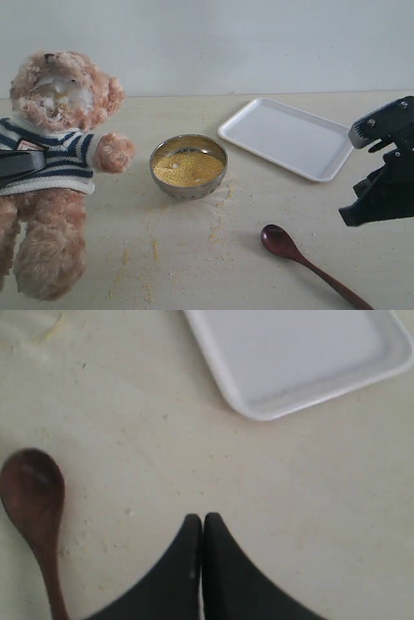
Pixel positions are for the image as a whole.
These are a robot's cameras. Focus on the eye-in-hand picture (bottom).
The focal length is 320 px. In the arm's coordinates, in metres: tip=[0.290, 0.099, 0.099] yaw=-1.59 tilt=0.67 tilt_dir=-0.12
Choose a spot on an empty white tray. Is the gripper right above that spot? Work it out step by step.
Empty white tray: pixel (297, 355)
Going straight down, the gripper lands at: (188, 544)
Gap right in the picture ≈ 0.097 m
Gap up in the picture ≈ 0.170 m
Picture right, in the arm's axes = (cos(yaw), sin(yaw)) = (cos(-1.59), sin(-1.59)) = (-0.019, -1.000)
Picture up, in the arm's axes = (-sin(yaw), cos(yaw)) = (1.000, -0.019)
Move = gap right × picture right + gap up × picture up = 0.097 × (-0.019, -1.000) + 0.170 × (1.000, -0.019) = (0.168, -0.100) m
New position = tip + move = (0.290, 0.099) + (0.168, -0.100) = (0.458, -0.001) m
Length of the move = √(0.168² + (-0.100)²) = 0.196 m
Lined up (within 0.02 m)? 0.196 ≥ 0.02, so no
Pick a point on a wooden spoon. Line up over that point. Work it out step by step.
Wooden spoon: pixel (34, 497)
Going straight down, the gripper lands at: (188, 544)
Gap right in the picture ≈ -0.103 m
Gap up in the picture ≈ 0.028 m
Picture right, in the arm's axes = (cos(yaw), sin(yaw)) = (cos(-1.59), sin(-1.59)) = (-0.019, -1.000)
Picture up, in the arm's axes = (-sin(yaw), cos(yaw)) = (1.000, -0.019)
Move = gap right × picture right + gap up × picture up = -0.103 × (-0.019, -1.000) + 0.028 × (1.000, -0.019) = (0.030, 0.102) m
New position = tip + move = (0.290, 0.099) + (0.030, 0.102) = (0.320, 0.201) m
Length of the move = √(0.030² + 0.102²) = 0.106 m
Lined up before the move (within 0.02 m)? 0.106 ≥ 0.02, so no
